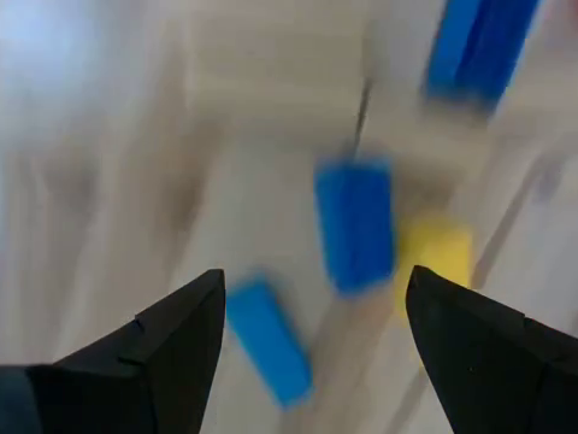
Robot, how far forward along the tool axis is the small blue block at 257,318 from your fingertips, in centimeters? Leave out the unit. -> 7.3
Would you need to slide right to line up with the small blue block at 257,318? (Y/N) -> N
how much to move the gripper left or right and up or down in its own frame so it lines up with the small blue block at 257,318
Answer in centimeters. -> left 2.1 / down 6.0
